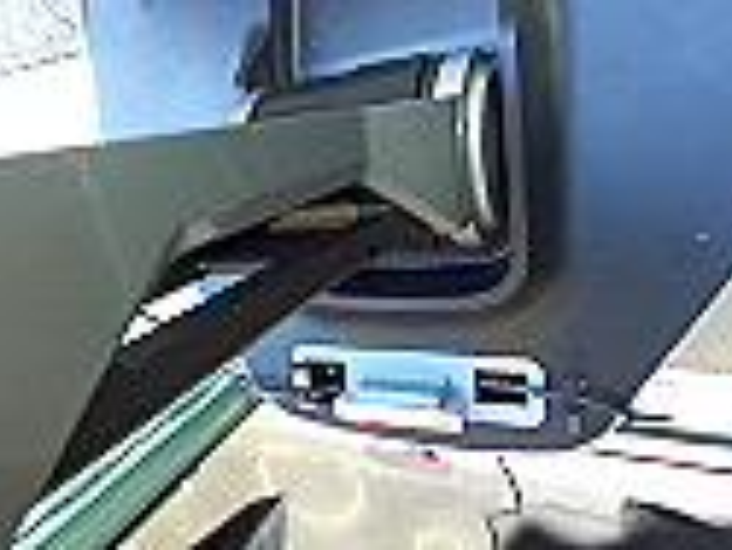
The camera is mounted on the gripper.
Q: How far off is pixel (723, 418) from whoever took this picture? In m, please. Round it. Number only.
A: 0.59
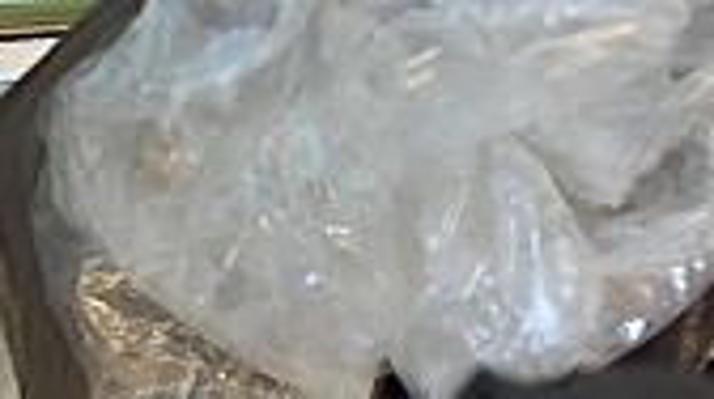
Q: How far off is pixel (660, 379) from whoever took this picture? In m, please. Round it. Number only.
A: 0.06
